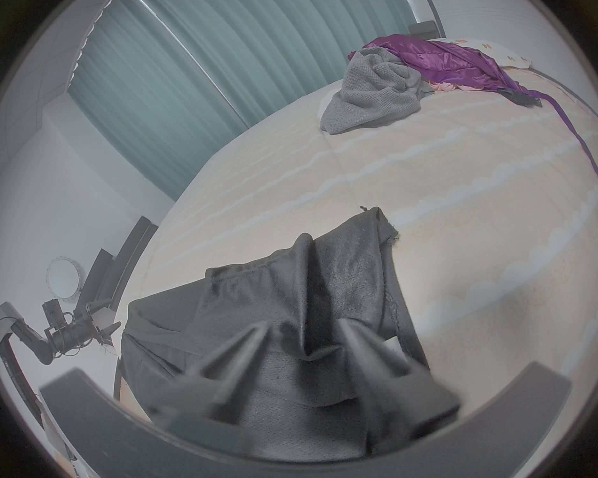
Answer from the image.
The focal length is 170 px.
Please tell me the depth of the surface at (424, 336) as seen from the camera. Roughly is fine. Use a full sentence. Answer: The surface at (424, 336) sits 7 cm from the camera.
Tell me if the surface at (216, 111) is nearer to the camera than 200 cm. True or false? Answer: True.
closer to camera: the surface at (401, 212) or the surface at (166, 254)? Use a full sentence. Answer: Of the surface at (401, 212) and the surface at (166, 254), the lower depth value goes to the surface at (401, 212).
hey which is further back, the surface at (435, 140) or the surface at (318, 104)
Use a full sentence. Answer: Measured from the camera, the farther of the surface at (435, 140) and the surface at (318, 104) is the surface at (318, 104).
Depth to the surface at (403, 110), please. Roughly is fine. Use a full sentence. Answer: The distance from the camera to the surface at (403, 110) is 18 cm.
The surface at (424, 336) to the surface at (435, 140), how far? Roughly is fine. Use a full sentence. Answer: Taking depth into account, the surface at (424, 336) and the surface at (435, 140) are 20 cm apart.
